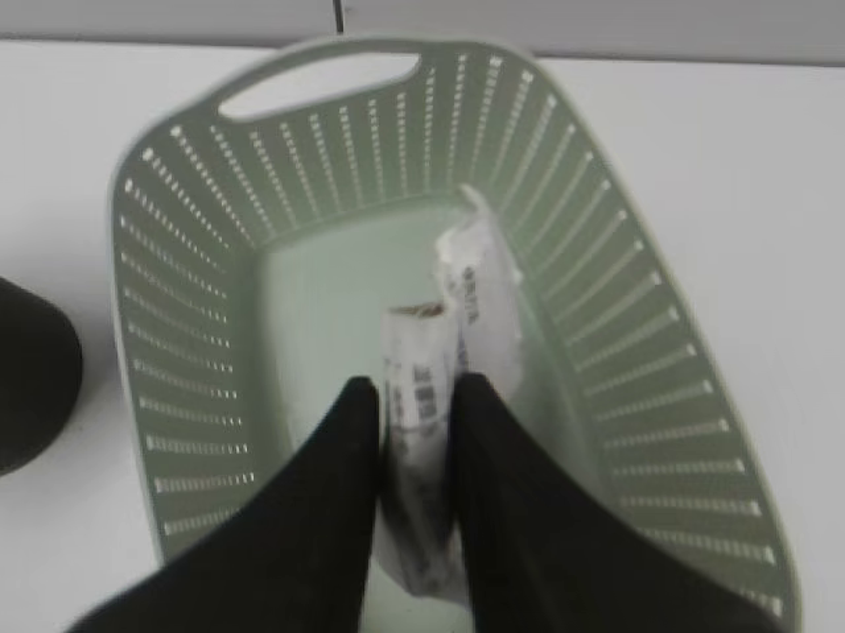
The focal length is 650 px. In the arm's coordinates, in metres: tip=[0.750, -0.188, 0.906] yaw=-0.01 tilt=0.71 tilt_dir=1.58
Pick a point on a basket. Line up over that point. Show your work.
Basket: pixel (268, 231)
Going straight down, the gripper lands at: (419, 428)
Gap right in the picture ≈ -0.058 m
Gap up in the picture ≈ 0.086 m
Picture right, in the arm's axes = (cos(yaw), sin(yaw)) = (cos(-0.01), sin(-0.01)) = (1.000, -0.010)
Picture up, in the arm's axes = (-sin(yaw), cos(yaw)) = (0.010, 1.000)
Move = gap right · picture right + gap up · picture up = -0.058 · (1.000, -0.010) + 0.086 · (0.010, 1.000) = (-0.057, 0.087) m
New position = tip + move = (0.750, -0.188) + (-0.057, 0.087) = (0.693, -0.101) m
Distance to move = √((-0.057)² + 0.087²) = 0.104 m
Lined up before the move (within 0.02 m)? 0.104 ≥ 0.02, so no
